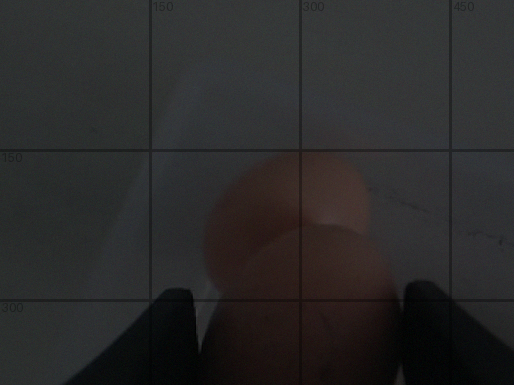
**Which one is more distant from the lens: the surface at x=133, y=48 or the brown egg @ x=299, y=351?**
the surface at x=133, y=48

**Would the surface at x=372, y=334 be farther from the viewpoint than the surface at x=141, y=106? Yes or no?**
no

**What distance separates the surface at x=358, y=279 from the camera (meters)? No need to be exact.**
0.11 metres

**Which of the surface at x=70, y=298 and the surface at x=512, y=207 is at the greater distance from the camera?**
the surface at x=70, y=298

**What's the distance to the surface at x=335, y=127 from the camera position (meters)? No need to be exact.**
0.21 metres

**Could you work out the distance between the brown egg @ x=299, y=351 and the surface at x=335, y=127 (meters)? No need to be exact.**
0.12 metres

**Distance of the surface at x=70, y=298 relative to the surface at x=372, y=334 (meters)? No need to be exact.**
0.16 metres

